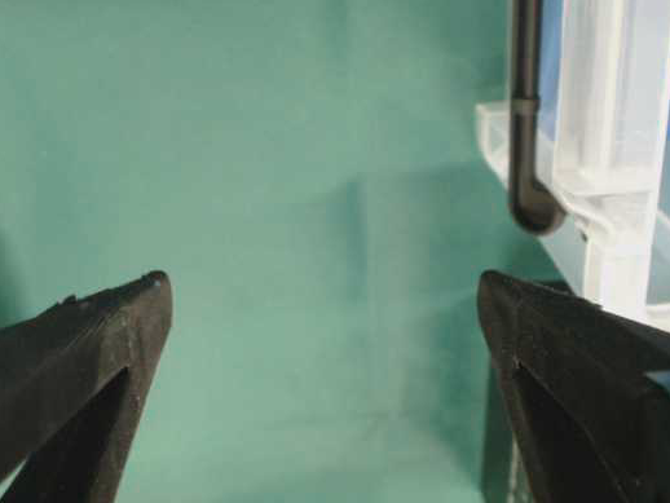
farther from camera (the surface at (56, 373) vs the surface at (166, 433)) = The surface at (166, 433).
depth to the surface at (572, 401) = 126 mm.
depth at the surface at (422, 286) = 421 mm.
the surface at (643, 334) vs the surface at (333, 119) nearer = The surface at (643, 334).
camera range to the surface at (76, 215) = 381 mm.
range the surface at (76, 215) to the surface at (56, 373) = 280 mm.
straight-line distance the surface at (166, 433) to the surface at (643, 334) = 361 mm.
